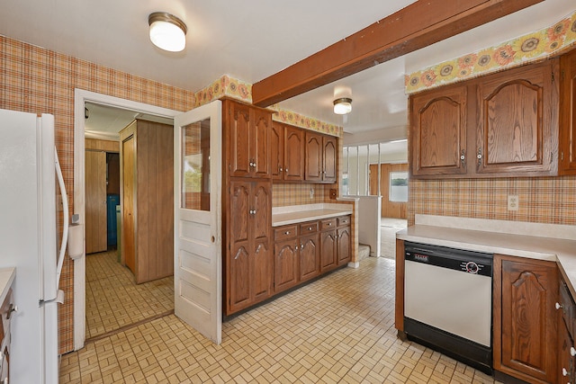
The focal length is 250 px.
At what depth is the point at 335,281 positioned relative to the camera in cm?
341

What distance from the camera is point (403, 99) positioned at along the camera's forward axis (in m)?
2.93

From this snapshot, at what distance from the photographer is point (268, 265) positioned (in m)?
2.71

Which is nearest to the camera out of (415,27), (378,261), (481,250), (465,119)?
(415,27)

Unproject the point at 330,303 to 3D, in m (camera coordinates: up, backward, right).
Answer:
(-1.26, -2.80, 0.48)

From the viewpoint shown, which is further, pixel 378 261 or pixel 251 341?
pixel 378 261

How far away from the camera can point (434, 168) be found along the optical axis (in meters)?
2.20

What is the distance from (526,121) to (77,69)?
137 inches

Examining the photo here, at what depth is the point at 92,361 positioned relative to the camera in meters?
1.88

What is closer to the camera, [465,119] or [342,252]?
[465,119]

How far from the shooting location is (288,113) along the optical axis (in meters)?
3.38

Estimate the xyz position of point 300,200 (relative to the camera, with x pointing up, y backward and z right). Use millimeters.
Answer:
(-131, -4020, 196)

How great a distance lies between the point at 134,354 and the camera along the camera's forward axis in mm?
1951

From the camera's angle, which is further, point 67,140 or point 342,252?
point 342,252

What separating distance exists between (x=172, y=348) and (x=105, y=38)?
2401 mm

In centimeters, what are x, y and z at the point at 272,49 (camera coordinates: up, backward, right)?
(107, -188, -12)

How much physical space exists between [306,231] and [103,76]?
8.45 feet

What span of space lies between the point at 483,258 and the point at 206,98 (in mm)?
2702

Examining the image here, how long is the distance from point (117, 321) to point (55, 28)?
8.12 feet

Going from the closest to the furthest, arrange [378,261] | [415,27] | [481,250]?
[415,27]
[481,250]
[378,261]

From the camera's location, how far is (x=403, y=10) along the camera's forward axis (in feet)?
4.71

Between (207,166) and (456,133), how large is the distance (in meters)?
2.18

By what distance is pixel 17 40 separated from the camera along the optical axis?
5.80 ft
